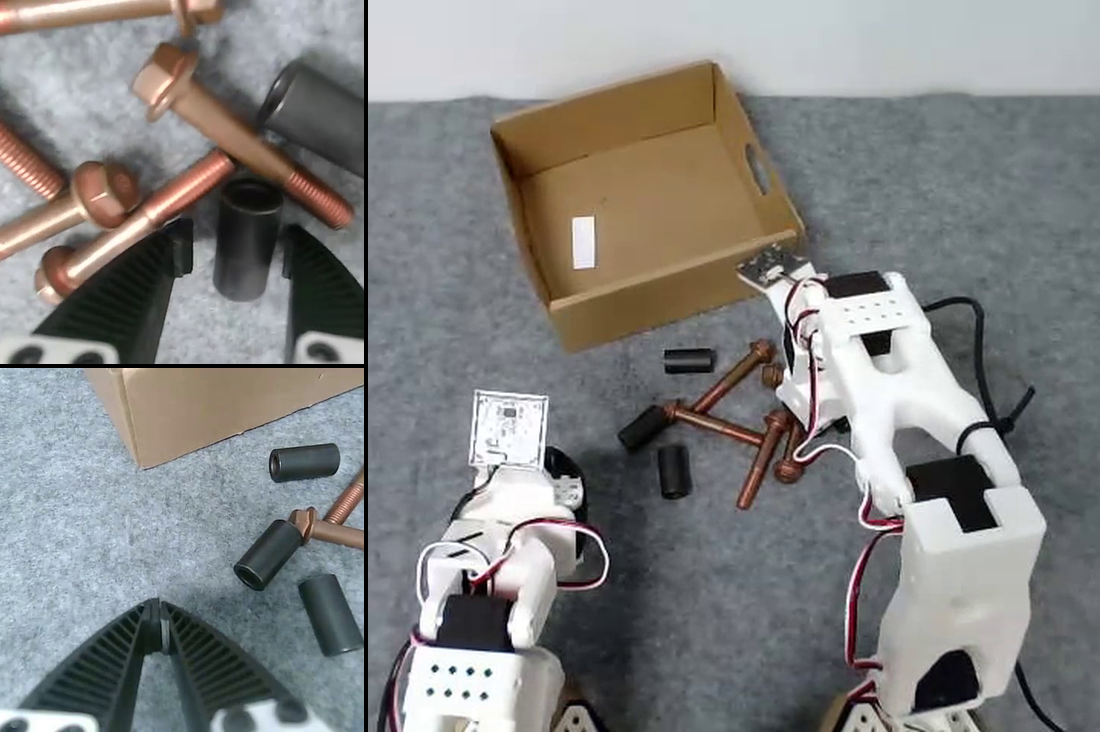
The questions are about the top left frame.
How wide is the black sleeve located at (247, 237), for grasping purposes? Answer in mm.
About 17mm.
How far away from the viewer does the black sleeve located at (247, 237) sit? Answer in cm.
About 10.1cm.
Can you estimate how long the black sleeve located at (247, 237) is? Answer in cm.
About 3.8cm.
